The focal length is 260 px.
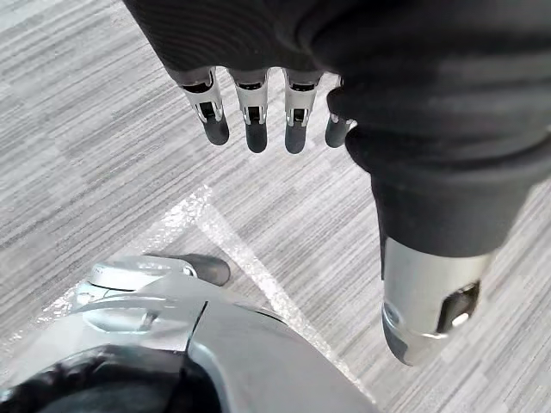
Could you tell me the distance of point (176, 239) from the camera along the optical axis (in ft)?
1.726

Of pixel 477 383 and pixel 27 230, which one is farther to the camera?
pixel 477 383

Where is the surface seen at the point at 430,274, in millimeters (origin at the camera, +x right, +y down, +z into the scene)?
(38, 16, 68)

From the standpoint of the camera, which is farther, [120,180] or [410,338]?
[120,180]

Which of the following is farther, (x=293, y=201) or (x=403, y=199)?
(x=293, y=201)

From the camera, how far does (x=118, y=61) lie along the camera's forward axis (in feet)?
1.771

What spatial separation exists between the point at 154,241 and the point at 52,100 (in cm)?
33.7

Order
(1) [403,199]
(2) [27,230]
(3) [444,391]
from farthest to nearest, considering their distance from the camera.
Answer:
(3) [444,391] → (2) [27,230] → (1) [403,199]

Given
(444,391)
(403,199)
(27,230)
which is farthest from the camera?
(444,391)

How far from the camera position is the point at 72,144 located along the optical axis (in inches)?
19.75

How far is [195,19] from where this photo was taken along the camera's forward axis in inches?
2.92

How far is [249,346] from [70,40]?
705 millimetres

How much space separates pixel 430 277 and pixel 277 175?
1.726ft

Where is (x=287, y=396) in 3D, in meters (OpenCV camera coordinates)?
(0.002, 0.073, 0.103)

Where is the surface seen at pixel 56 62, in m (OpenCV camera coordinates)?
(-0.450, -0.301, 0.510)

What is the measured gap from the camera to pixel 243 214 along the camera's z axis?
0.557m

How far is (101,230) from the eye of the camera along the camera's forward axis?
499mm

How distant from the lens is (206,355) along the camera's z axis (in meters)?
0.119

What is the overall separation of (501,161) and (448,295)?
3.7 centimetres

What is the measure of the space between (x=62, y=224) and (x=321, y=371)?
562 mm

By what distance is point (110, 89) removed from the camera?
529mm

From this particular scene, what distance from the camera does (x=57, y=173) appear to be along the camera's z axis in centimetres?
49.0
